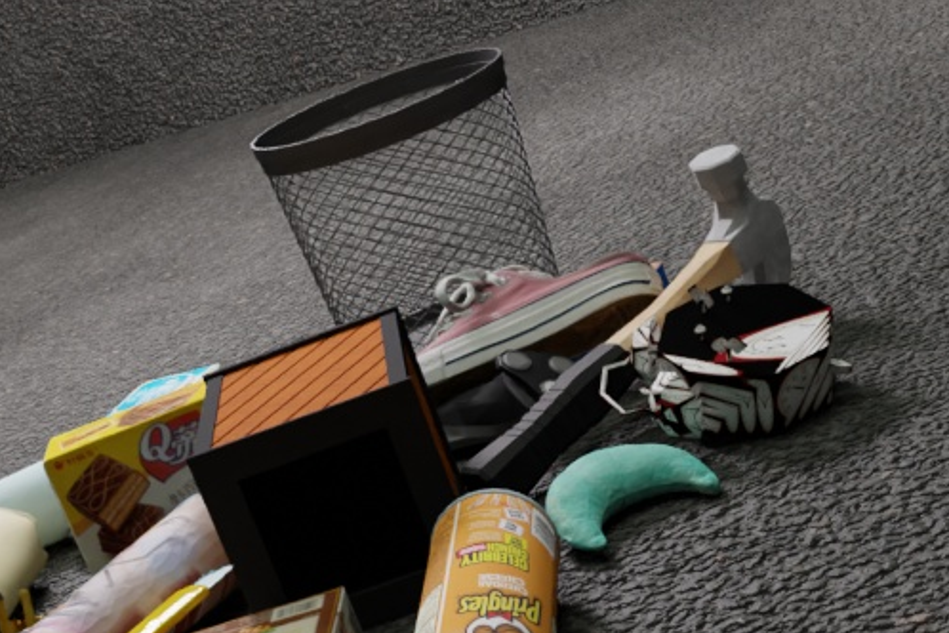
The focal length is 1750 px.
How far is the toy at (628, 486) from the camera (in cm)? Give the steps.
Edges: (555, 531), (702, 460)
Real span: about 9.9 cm
Span in pixels = sqrt((702 - 555)^2 + (531 - 460)^2) = 163 px
Depth = focal length * real span / span in pixels = 1750 * 9.9 / 163 = 106.3 cm
